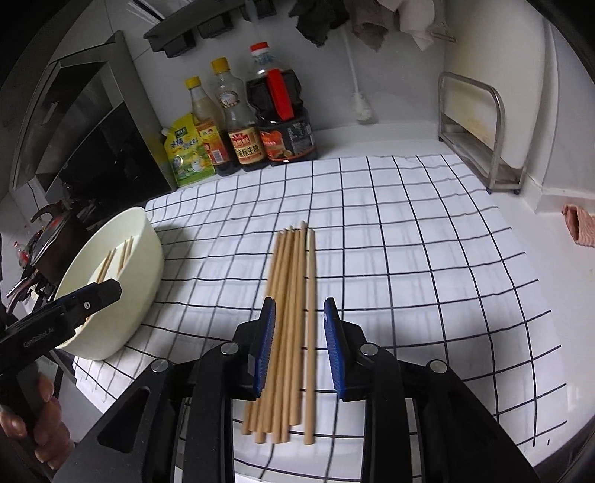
Question: the depth at the spot at pixel column 379, row 269?
(A) 231 mm (B) 106 mm
Answer: (A)

Question: Compute the depth of the spot at pixel column 147, row 301 in camera coordinates.
(A) 254 mm (B) 471 mm (C) 74 mm (D) 137 mm
Answer: (A)

Question: Distance from camera to the spot at pixel column 307, row 138 minus distance to the spot at pixel column 321, row 298: what is it?
(A) 82 mm (B) 166 mm
Answer: (B)

Question: Give the depth of the spot at pixel column 190, row 425 relative to the camera.
(A) 24 mm (B) 74 mm (C) 42 mm (D) 14 mm
Answer: (C)

